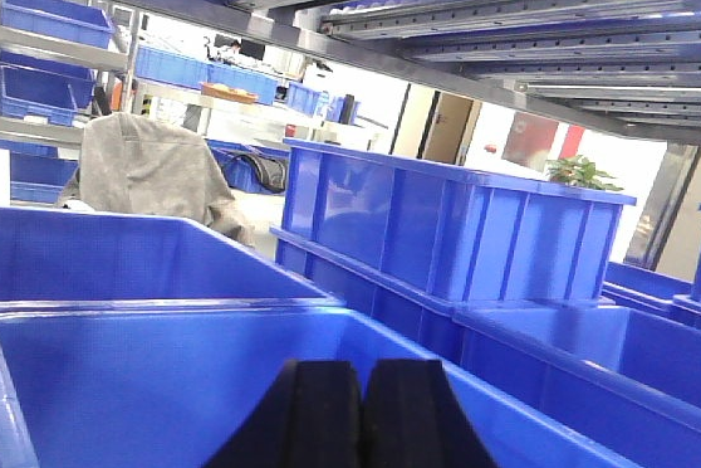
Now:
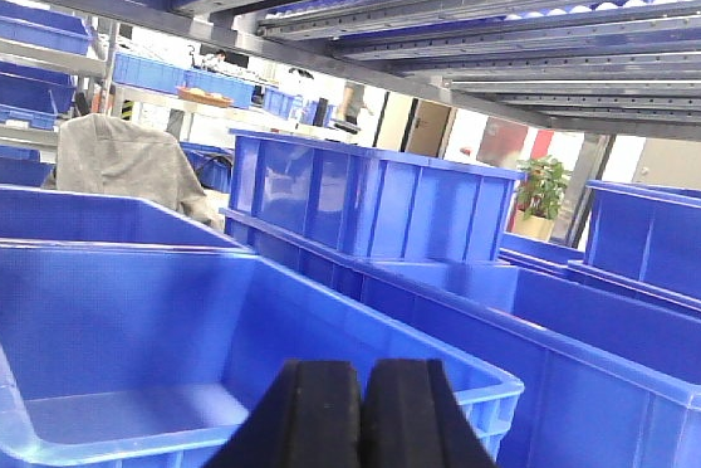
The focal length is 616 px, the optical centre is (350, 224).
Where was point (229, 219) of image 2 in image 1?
[282, 241]
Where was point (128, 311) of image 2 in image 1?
[197, 387]
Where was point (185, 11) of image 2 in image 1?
[244, 6]
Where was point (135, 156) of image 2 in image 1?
[161, 158]
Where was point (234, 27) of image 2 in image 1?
[295, 23]
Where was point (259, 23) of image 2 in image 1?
[322, 19]
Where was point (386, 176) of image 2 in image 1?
[489, 206]
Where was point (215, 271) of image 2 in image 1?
[299, 332]
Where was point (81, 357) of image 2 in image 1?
[138, 449]
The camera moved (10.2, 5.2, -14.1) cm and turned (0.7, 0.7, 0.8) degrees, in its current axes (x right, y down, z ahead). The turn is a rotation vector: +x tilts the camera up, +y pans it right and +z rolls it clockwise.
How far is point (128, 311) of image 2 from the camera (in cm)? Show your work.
Same point in image 1: (197, 387)
Lens distortion: small
With the camera's turn undone = (197, 387) rotated by (-0.7, -0.7, -0.8) degrees = (191, 398)
Disparity in y = 398 - 311 = 87 px
Pixels from centre = 398 - 224 = 174 px
Depth = (focal length * move down - pixels from centre * move ahead) / disparity = (616 * 5.2 - 174 * (-14.1)) / 87 = (3203.2 - (-2453.4)) / 87 = 5656.6 / 87 = 65.0 cm
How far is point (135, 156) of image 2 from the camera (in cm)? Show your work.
Same point in image 1: (161, 158)
Lens distortion: small
With the camera's turn undone = (161, 158) rotated by (-0.7, -0.7, -0.8) degrees = (152, 168)
Disparity in x = 152 - 135 = 17 px
Pixels from centre = 152 - 350 = -198 px
Depth = (focal length * move right - pixels from centre * move ahead) / disparity = (616 * 10.2 - (-198) * (-14.1)) / 17 = (6283.2 - 2791.8) / 17 = 3491.4 / 17 = 205.4 cm
